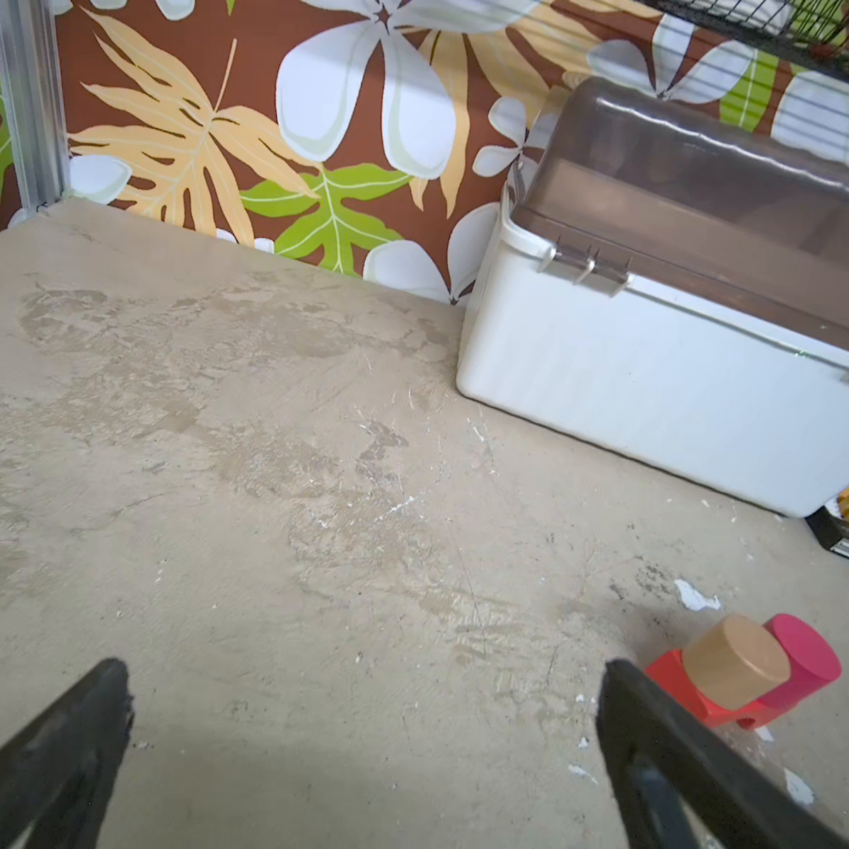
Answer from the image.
- i want the tan cylinder at 737,664 where the pink cylinder at 817,670 is. how far left/right, up/down and forward/back in camera terms?
[1] 3.8 cm to the left, 0.4 cm down, 0.3 cm forward [2] 3.8 cm to the right, 0.4 cm down, 0.3 cm forward
- 2
- Is the tan cylinder at 737,664 too wide to fit between gripper fingers opened all the way to 1.7 cm?
[1] Yes [2] No
- 1
